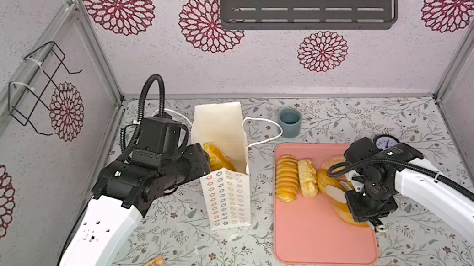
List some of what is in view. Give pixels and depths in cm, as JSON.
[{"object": "small wooden block", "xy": [157, 264], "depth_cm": 84.6}]
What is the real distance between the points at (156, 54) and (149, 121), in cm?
66.5
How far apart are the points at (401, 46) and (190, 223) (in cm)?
87.1
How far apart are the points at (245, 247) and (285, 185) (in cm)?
20.1
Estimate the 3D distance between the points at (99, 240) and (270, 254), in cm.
52.1
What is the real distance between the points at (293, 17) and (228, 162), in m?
0.453
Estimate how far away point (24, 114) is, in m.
0.734
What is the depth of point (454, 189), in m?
0.522
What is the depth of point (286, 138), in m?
1.114
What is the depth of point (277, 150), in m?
1.087
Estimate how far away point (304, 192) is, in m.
0.946
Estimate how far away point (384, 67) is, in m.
1.206
